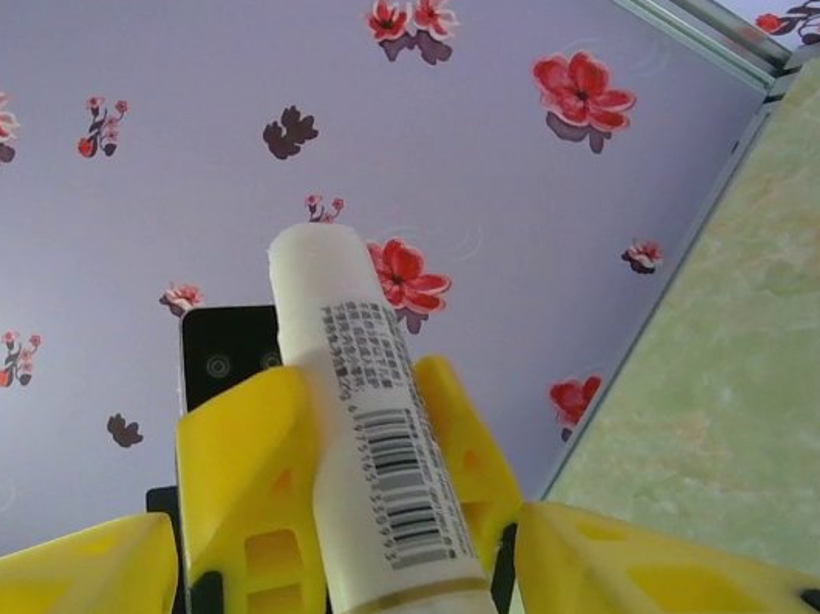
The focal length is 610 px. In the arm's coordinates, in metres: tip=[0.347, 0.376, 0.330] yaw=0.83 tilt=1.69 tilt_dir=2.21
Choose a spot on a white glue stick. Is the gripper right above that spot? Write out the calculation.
White glue stick: at (413, 607)
Spot straight below the gripper: (348, 537)
Error right in the image ≈ 0.000 m
Error up in the image ≈ -0.009 m
Image right, in the arm's axes = (cos(yaw), sin(yaw)) = (cos(0.83), sin(0.83)) = (0.675, 0.738)
Image up, in the arm's axes = (-sin(yaw), cos(yaw)) = (-0.738, 0.675)
Move = error right * image right + error up * image up = 0.000 * (0.675, 0.738) + (-0.009) * (-0.738, 0.675) = (0.007, -0.006) m
Target = tip + move = (0.347, 0.376) + (0.007, -0.006) = (0.354, 0.370) m
Length of the move = sqrt(0.007^2 + (-0.006)^2) = 0.009 m
Lined up (within 0.02 m)? 0.009 < 0.02, so yes
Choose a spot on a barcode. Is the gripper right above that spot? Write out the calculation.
Barcode: at (410, 521)
Spot straight below the gripper: (348, 537)
Error right in the image ≈ 0.007 m
Error up in the image ≈ 0.000 m
Image right, in the arm's axes = (cos(yaw), sin(yaw)) = (cos(0.83), sin(0.83)) = (0.675, 0.738)
Image up, in the arm's axes = (-sin(yaw), cos(yaw)) = (-0.738, 0.675)
Move = error right * image right + error up * image up = 0.007 * (0.675, 0.738) + 0.000 * (-0.738, 0.675) = (0.005, 0.005) m
Target = tip + move = (0.347, 0.376) + (0.005, 0.005) = (0.352, 0.381) m
Length of the move = sqrt(0.005^2 + 0.005^2) = 0.007 m
Lined up (within 0.02 m)? 0.007 < 0.02, so yes
